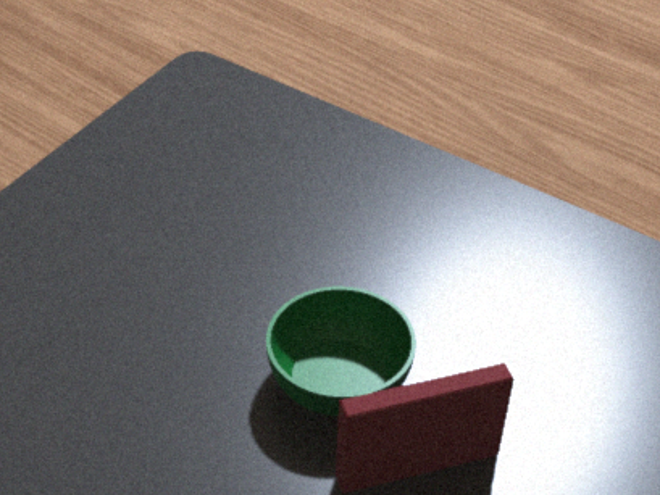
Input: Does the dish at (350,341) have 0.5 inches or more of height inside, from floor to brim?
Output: yes
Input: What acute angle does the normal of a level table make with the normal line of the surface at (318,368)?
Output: 0 deg
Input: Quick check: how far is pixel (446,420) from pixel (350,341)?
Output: 3.5 inches
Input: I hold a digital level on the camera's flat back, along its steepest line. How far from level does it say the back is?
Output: 47 deg
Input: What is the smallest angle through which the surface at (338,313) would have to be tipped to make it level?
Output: 69 deg
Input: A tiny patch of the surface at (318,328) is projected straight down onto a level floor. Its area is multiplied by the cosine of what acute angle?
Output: 57 deg
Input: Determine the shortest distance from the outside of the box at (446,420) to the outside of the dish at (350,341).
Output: 0.8 inches
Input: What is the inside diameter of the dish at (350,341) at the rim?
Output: 2.5 inches
